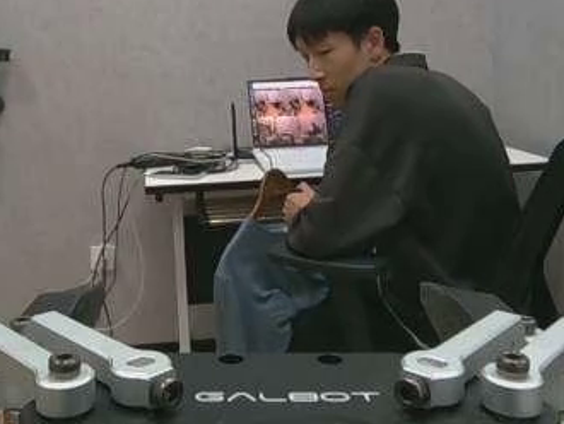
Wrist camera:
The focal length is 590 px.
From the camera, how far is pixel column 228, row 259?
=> 122.1 centimetres
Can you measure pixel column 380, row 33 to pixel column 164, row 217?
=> 108.9 centimetres
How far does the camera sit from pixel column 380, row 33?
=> 114.2 centimetres
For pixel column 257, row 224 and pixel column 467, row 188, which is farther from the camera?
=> pixel column 257, row 224
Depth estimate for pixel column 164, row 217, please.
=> 198.2 centimetres
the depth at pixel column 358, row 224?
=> 107.3 centimetres
